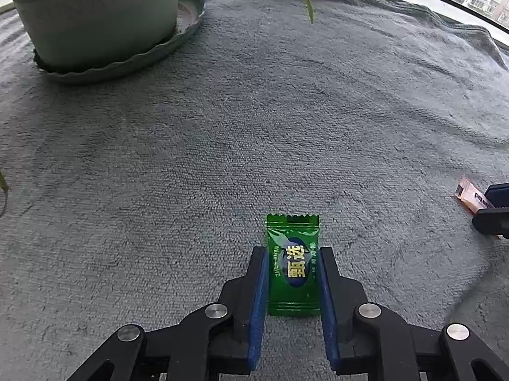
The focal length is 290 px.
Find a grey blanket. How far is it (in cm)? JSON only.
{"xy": [145, 183], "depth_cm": 13.4}
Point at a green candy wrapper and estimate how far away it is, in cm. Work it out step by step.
Pixel: (291, 234)
Opposite edges: (292, 215), (292, 316)
Size in the image = 316 − 215 = 101 px
True size ≈ 4.6 cm
Distance = focal length × true size ÷ size in the image = 290 × 4.6 ÷ 101 = 13.2 cm
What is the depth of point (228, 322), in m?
0.07
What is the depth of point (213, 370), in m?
0.06
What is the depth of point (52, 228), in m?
0.11
